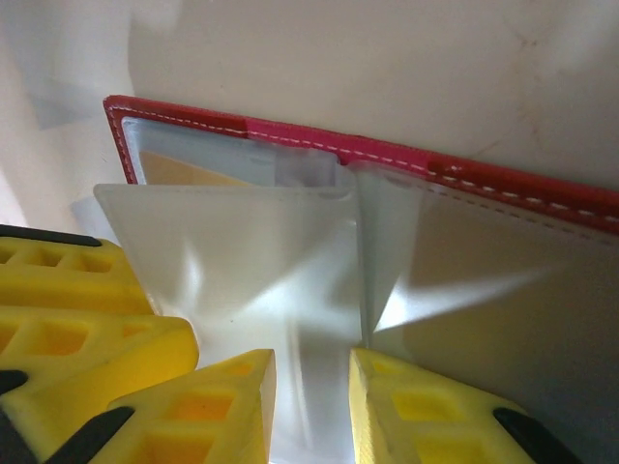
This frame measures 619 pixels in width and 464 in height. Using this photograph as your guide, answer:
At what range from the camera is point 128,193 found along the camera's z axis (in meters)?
0.08

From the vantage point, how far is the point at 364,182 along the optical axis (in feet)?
0.23

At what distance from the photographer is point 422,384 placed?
72 millimetres

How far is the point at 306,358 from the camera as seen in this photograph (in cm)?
10.0

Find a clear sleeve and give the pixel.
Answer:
(242,256)

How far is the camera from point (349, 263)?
79mm

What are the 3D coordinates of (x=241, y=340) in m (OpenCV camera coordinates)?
(-0.019, 0.031, 0.107)

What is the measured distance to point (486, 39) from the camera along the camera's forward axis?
5.0 centimetres

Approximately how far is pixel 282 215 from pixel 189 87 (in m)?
0.04

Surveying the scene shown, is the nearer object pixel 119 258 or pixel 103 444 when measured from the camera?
pixel 103 444

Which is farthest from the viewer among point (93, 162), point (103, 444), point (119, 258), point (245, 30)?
point (93, 162)

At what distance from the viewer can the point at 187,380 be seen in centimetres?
7.3

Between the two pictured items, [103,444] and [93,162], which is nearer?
[103,444]

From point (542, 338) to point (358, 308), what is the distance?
0.04 meters

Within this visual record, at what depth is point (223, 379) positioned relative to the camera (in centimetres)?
7.4

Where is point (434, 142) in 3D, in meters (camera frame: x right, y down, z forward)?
(0.020, -0.014, 0.061)

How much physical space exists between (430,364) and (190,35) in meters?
0.09

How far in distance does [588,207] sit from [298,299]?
59 millimetres
